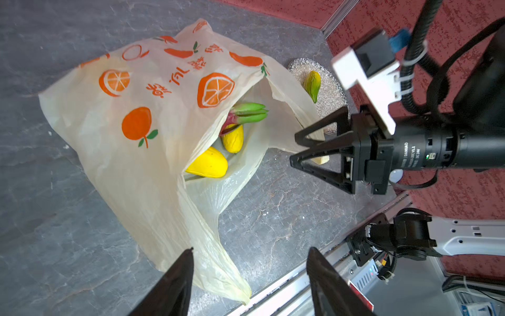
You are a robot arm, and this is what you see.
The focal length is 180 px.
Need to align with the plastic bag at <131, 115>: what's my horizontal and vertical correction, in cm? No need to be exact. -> 14 centimetres left; 3 centimetres up
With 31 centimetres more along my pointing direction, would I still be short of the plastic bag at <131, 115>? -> no
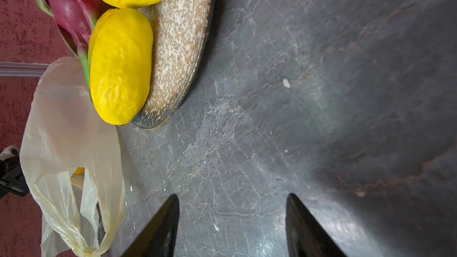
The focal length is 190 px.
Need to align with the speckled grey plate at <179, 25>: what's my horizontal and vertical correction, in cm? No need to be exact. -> 5 centimetres left; 7 centimetres up
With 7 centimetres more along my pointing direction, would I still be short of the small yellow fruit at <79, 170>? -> yes
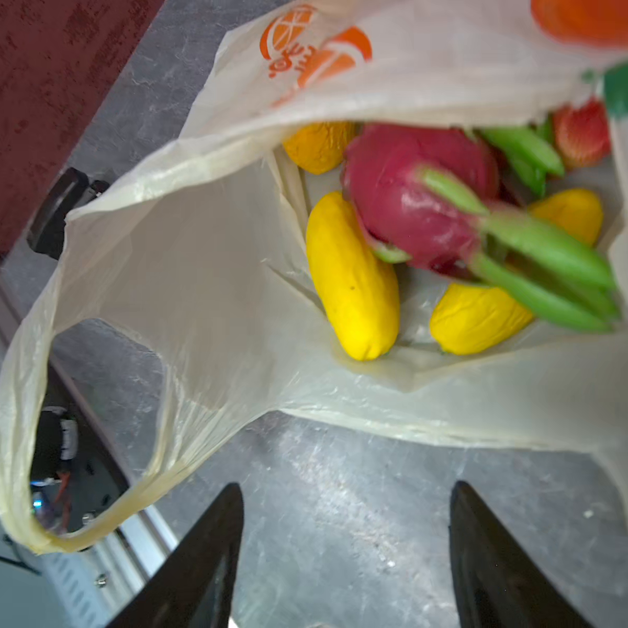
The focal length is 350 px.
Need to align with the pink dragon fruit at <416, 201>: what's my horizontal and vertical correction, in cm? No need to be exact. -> 4 centimetres right; 5 centimetres up
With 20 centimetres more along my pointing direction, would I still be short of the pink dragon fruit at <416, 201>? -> no
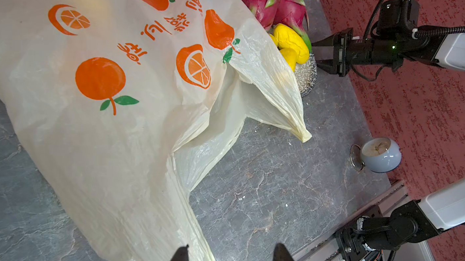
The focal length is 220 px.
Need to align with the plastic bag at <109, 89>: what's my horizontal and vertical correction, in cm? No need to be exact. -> 11 centimetres left; 3 centimetres up
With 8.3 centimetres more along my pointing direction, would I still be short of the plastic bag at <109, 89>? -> yes
